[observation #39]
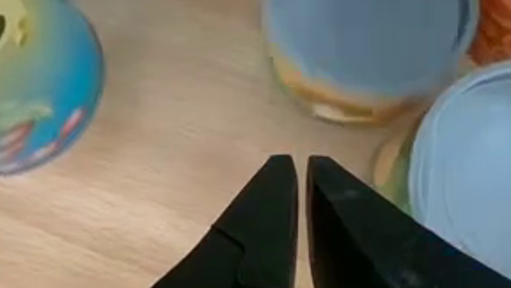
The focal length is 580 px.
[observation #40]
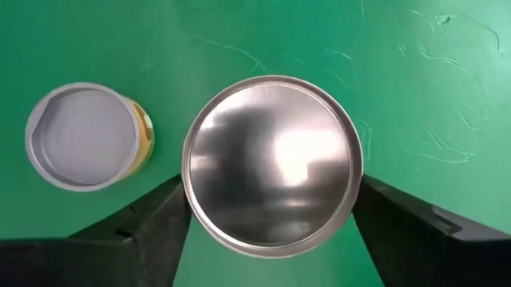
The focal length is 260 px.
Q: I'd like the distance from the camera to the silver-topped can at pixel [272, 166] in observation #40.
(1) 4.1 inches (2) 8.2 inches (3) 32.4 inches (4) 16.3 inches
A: (1)
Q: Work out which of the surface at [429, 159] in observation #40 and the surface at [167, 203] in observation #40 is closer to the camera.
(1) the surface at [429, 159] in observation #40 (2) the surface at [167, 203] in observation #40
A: (2)
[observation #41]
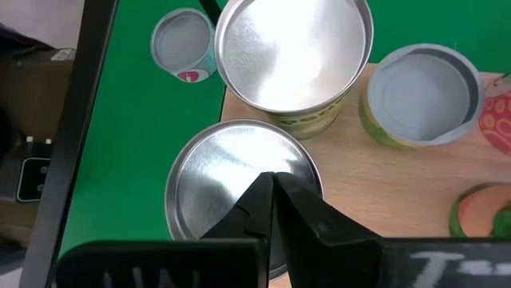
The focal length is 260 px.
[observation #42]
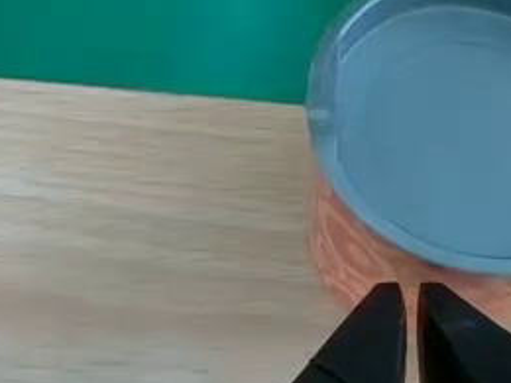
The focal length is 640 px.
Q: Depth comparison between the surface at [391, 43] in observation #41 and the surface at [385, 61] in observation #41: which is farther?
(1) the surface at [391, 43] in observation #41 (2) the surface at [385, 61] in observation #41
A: (1)
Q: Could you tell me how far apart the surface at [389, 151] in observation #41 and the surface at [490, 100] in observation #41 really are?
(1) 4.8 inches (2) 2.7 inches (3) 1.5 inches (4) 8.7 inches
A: (2)
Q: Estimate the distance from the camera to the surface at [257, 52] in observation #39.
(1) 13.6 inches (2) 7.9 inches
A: (2)
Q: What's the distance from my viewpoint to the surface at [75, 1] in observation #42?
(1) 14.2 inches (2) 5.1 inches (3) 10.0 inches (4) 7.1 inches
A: (3)
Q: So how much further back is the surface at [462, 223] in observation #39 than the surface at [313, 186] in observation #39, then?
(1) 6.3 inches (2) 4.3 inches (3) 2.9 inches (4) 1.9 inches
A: (4)
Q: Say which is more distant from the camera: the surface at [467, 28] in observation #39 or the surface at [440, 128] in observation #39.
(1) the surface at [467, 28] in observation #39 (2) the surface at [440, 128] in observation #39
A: (1)
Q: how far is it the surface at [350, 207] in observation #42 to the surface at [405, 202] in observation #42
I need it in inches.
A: 0.5 inches
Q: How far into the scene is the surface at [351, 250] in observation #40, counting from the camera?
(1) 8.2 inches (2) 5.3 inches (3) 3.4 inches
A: (1)
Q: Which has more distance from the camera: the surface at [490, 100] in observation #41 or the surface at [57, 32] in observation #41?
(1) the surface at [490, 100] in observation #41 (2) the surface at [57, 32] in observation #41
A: (2)
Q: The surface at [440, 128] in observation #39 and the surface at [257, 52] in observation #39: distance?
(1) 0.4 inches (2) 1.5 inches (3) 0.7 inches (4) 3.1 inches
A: (4)
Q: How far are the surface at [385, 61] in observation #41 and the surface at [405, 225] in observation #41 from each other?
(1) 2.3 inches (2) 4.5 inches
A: (2)
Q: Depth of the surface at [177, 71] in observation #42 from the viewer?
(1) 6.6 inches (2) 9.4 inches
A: (2)
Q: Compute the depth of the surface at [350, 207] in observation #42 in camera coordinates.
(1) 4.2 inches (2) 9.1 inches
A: (1)
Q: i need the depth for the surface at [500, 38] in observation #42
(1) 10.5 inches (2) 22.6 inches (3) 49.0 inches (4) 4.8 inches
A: (4)
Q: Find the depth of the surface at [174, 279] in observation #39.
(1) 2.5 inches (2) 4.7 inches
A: (1)
